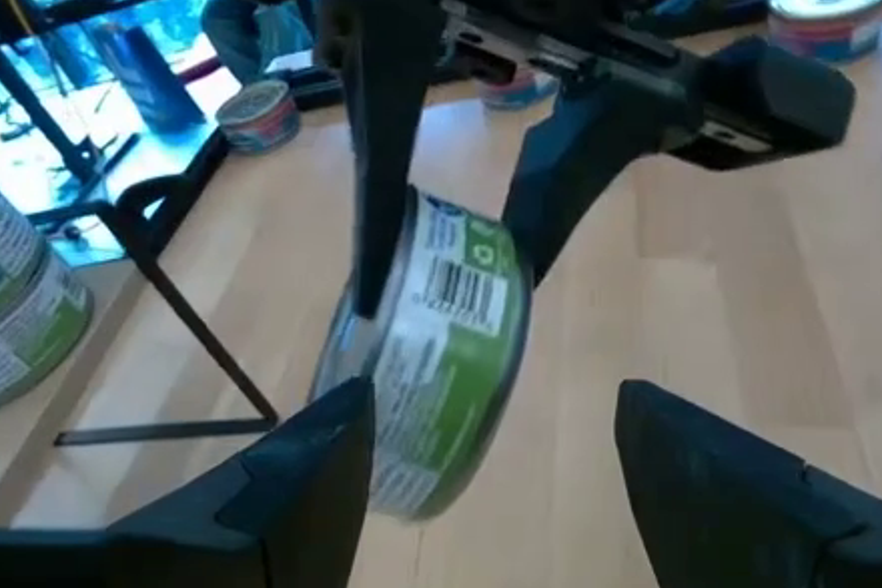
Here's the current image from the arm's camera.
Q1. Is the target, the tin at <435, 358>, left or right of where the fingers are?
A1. left

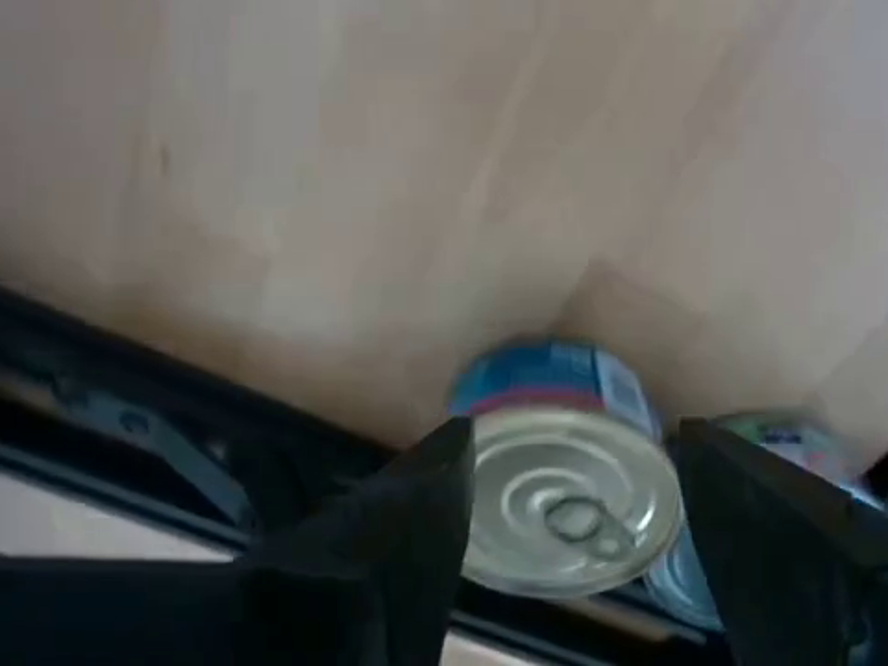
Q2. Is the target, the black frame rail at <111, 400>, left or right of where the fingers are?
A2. left

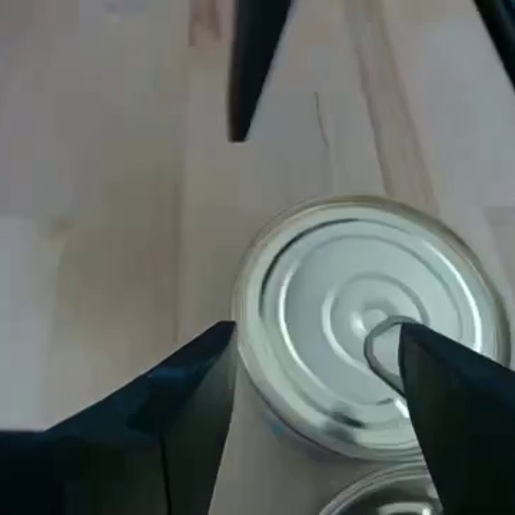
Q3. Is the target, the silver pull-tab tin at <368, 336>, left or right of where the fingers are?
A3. right

